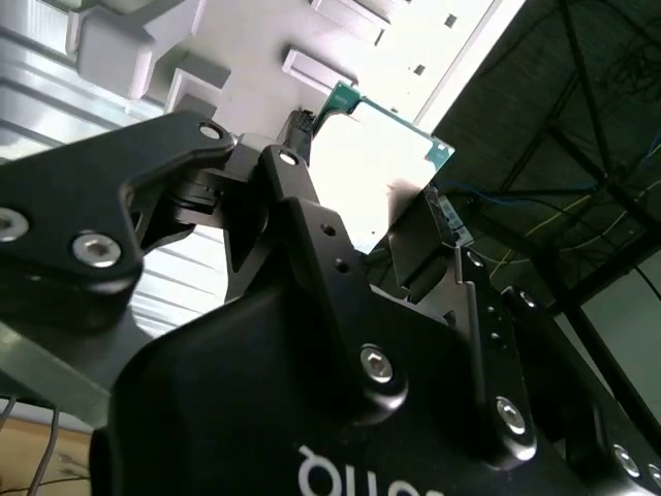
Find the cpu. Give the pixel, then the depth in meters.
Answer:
(384, 155), 0.140 meters

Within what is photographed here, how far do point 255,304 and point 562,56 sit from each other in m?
1.30

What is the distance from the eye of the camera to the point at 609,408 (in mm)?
98

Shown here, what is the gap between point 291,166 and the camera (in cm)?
11.0

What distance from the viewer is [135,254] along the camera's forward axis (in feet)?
0.22

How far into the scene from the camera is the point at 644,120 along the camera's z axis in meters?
1.20

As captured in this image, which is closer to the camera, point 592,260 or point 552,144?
point 552,144

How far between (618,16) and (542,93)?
0.23 meters

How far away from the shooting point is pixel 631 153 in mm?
1259

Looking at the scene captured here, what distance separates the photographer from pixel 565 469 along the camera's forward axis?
8.3 centimetres

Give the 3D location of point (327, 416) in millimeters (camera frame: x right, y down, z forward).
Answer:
(0, 27, 65)

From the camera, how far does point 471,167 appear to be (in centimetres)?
128.9

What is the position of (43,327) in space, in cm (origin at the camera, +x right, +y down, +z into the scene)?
(-4.3, 1.2, 6.1)

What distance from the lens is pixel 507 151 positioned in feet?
4.11

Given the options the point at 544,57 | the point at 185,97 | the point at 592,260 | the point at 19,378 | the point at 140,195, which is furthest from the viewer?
the point at 592,260

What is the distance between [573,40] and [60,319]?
4.026 feet

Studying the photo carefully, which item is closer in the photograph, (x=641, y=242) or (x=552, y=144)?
(x=641, y=242)

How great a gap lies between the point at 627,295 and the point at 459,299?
1.31 metres
